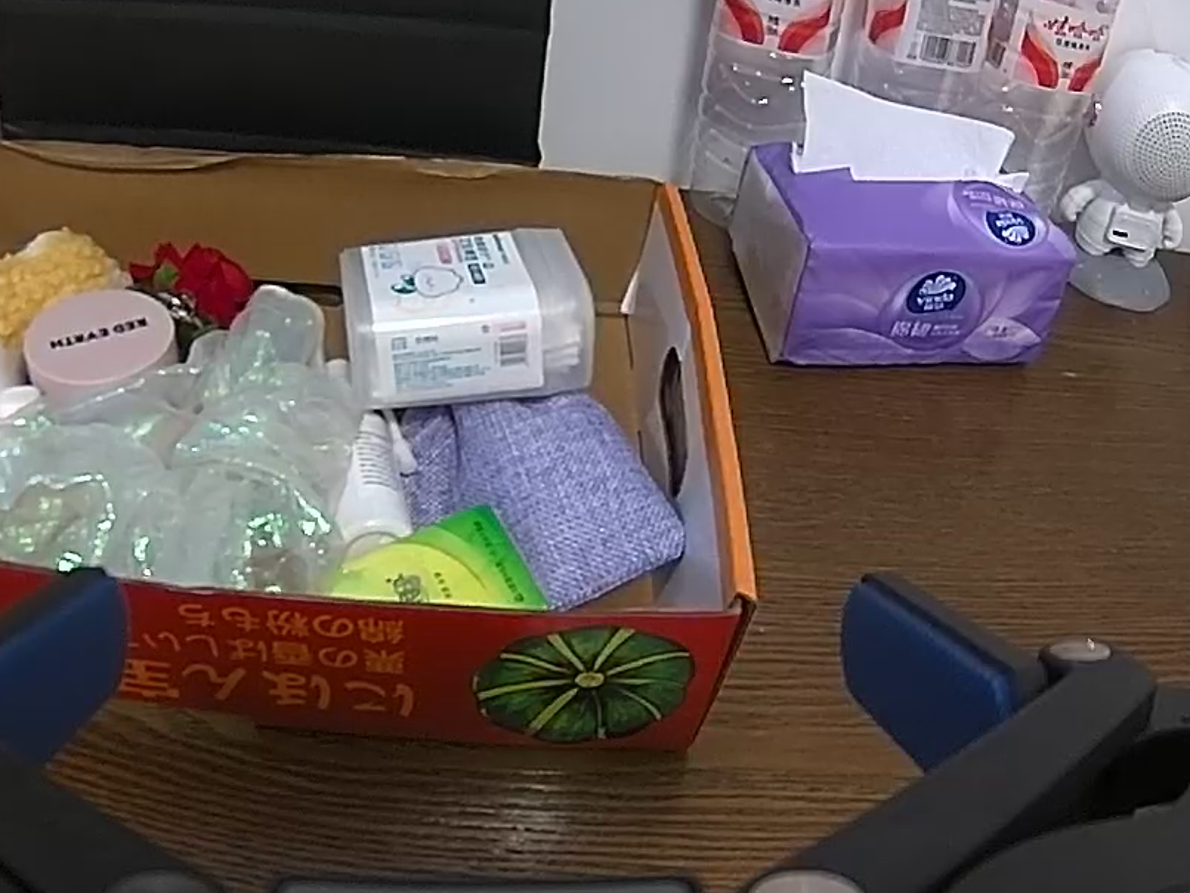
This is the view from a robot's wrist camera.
- What's farther from the viewpoint: the pink round tin @ 93,346 or the purple tissue pack @ 902,271?
= purple tissue pack
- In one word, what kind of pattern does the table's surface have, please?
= Woodgrain
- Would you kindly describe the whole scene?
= An open cardboard box on a wooden table holds assorted small items, including a pink round container, a clear tub, a shiny translucent item and a green and yellow packet. Behind it are a purple tissue pack, some clear plastic bottles and a small white figure with a round head. Parts of a dark gripper with blue pads show at the lower edges.
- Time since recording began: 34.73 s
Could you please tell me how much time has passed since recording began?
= 34.73 seconds
- how wide would u say the white wipes pack @ 466,318 is
(in mm) Roughly is fine.
= 82
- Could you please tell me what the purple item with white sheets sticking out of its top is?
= It is a pack of tissues.
